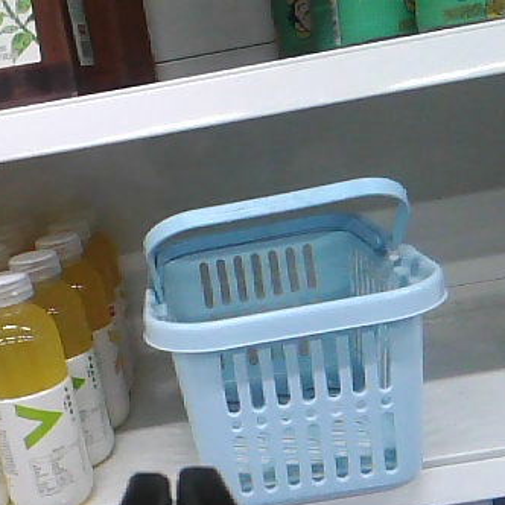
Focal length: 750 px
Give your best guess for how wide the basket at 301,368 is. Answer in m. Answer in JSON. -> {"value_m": 0.157}
